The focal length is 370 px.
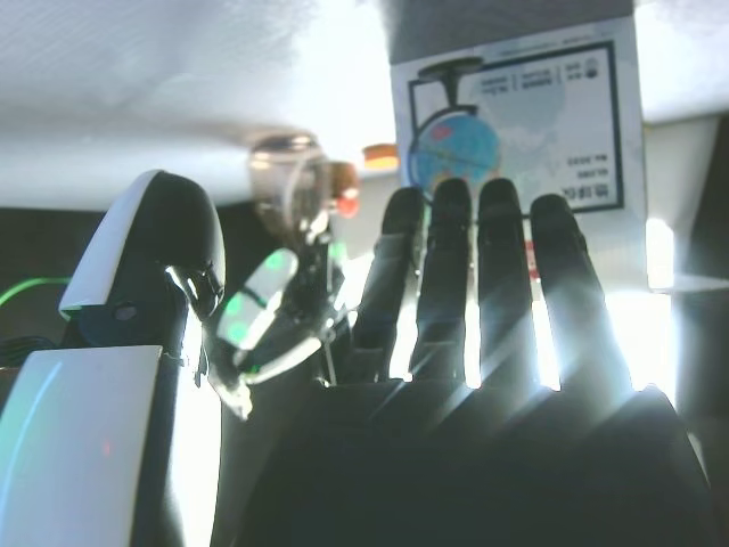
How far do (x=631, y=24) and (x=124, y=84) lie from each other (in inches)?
10.78

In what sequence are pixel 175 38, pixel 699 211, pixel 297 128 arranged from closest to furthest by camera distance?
pixel 175 38 → pixel 297 128 → pixel 699 211

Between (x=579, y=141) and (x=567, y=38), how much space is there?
0.055 m

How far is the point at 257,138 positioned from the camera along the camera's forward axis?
12.06 inches

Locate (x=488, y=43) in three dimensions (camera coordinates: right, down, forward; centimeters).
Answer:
(5.5, -13.0, 20.0)

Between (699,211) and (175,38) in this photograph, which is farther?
(699,211)

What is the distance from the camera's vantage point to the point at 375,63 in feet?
0.692

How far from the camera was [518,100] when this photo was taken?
7.77 inches

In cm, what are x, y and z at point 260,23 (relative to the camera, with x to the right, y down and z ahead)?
(-5.7, -11.8, 16.6)

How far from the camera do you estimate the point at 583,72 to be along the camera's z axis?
19.1 centimetres

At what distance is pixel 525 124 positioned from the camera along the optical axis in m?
0.197

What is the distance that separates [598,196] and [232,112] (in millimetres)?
235

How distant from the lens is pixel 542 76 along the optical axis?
0.195 m

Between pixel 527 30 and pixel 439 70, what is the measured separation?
0.160 ft

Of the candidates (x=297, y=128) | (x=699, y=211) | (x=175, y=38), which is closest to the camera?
(x=175, y=38)

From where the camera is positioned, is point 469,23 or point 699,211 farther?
point 699,211

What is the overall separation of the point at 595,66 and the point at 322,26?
0.139 metres

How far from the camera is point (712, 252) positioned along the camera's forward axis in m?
0.465

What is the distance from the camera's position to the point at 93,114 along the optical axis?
0.758 ft

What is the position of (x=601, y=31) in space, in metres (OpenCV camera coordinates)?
(0.112, -0.131, 0.189)

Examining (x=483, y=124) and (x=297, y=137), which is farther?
(x=297, y=137)

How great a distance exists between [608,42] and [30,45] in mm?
277

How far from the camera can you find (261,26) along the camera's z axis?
168 millimetres
